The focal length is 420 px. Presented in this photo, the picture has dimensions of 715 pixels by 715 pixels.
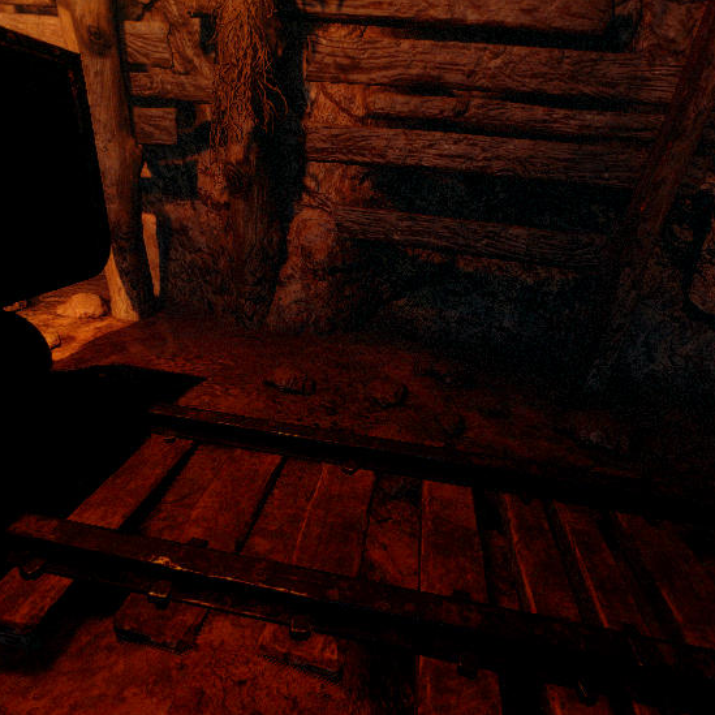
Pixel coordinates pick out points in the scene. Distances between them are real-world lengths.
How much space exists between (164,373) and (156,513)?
104cm

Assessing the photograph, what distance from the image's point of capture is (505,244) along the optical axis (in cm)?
310

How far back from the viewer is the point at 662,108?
9.30ft

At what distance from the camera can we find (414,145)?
2960 mm

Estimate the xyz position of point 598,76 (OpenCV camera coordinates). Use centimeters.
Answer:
(148, -172, 267)

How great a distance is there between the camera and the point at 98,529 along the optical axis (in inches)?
49.1

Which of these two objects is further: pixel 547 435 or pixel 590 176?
pixel 590 176

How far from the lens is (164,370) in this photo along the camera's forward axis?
247cm

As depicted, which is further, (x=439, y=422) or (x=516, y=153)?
(x=516, y=153)

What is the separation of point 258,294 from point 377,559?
2.31 m

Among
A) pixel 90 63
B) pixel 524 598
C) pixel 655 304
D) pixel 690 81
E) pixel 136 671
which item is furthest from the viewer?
pixel 655 304

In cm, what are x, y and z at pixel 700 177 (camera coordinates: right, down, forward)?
(221, -115, 279)

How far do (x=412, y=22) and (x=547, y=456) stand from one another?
9.13 feet

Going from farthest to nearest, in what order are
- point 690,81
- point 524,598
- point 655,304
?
point 655,304 → point 690,81 → point 524,598

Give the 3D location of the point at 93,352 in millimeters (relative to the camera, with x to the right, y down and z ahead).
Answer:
(-1928, -34, 2996)

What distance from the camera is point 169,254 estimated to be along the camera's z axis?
154 inches

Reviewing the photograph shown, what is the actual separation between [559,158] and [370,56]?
1.41m

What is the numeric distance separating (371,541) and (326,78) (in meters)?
2.92

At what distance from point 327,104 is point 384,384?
6.62ft

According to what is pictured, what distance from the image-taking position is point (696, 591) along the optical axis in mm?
1340

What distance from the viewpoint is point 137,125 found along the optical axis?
3.16 meters

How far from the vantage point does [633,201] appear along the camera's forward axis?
9.09ft

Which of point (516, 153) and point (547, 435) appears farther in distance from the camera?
point (516, 153)
